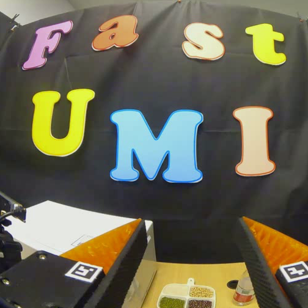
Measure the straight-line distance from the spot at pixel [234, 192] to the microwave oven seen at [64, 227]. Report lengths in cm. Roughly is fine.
57 centimeters.

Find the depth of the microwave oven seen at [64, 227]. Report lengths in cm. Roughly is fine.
44 centimeters.

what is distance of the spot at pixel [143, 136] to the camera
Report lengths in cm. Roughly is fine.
69 centimeters.

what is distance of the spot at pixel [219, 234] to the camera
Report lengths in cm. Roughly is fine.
66 centimeters.

